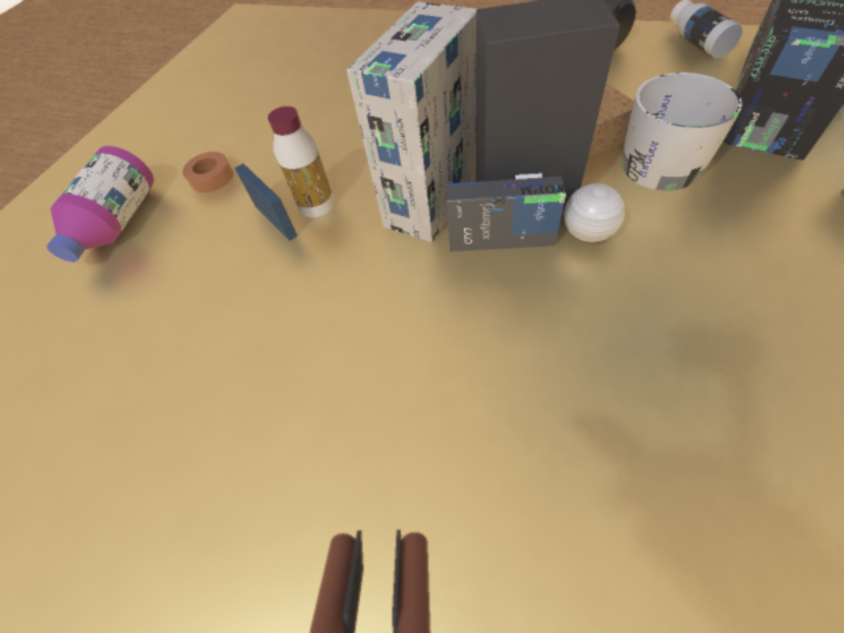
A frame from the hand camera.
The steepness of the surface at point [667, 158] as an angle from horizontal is 86°.
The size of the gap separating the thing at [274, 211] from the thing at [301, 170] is 2.2 cm.
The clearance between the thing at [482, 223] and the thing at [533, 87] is 1.8 cm.
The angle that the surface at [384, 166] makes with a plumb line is 0°.
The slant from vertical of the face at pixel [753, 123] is 0°.
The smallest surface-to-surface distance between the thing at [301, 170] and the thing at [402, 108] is 7.4 cm.
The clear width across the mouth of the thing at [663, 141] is 9.1 cm.
